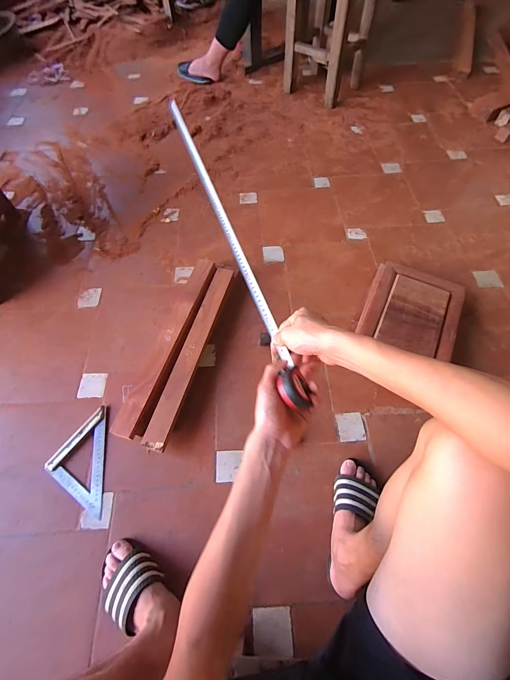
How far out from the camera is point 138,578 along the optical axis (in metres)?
0.57

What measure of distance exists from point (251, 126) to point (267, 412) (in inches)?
59.58

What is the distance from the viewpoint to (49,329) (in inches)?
35.93

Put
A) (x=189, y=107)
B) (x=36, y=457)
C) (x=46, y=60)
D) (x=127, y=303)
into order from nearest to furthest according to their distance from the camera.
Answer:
(x=36, y=457)
(x=127, y=303)
(x=189, y=107)
(x=46, y=60)

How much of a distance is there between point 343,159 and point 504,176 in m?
0.67

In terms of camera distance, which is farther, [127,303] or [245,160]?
[245,160]

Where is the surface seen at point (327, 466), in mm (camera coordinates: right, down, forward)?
(170, 299, 737)

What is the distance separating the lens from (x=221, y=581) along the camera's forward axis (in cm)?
36.6

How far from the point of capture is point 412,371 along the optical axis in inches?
12.78

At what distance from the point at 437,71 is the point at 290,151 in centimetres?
100.6

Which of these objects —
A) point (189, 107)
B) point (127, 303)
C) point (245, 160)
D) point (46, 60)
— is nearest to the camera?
point (127, 303)

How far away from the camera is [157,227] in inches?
44.62

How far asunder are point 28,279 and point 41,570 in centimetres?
80.4

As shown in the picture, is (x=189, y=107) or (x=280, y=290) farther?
(x=189, y=107)

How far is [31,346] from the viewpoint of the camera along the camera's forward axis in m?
0.88

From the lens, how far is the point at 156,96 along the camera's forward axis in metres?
1.60

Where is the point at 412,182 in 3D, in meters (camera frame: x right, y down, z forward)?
(0.641, -0.641, 1.274)

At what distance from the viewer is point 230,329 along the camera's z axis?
0.92 m

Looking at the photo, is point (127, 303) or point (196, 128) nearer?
point (127, 303)

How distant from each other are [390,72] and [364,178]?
0.85 metres

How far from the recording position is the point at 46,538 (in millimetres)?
652

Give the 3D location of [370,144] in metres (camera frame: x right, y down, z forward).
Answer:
(0.509, -0.863, 1.379)

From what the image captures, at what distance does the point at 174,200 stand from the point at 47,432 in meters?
0.92
